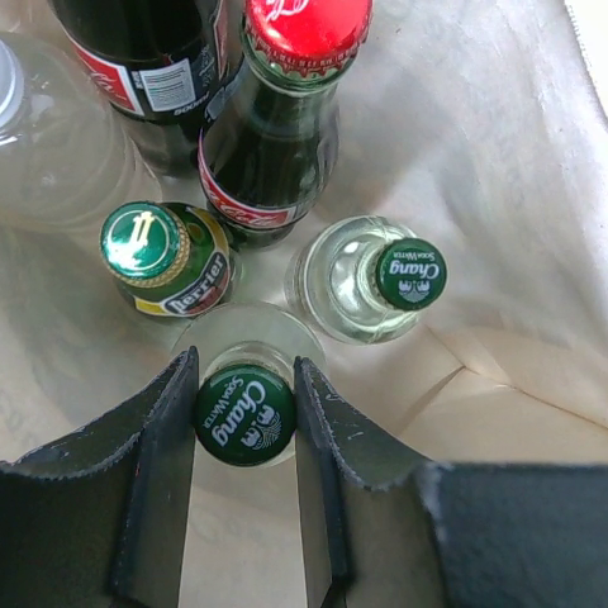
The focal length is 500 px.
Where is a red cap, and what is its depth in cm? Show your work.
Location: (309, 37)
Edges: (248, 38), (364, 38)
Span in the image = 364 − 248 = 116 px
Real span ≈ 2.4 cm
Distance = focal length × real span / span in the image = 500 × 2.4 / 116 = 10.3 cm
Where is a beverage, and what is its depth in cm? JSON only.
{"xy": [365, 279], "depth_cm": 19.8}
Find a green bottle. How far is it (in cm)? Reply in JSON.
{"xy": [165, 250], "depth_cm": 15.6}
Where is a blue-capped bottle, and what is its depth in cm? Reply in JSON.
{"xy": [22, 123], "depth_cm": 15.8}
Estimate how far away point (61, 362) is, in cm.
21.0
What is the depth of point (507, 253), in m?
0.214
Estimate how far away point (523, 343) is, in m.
0.253
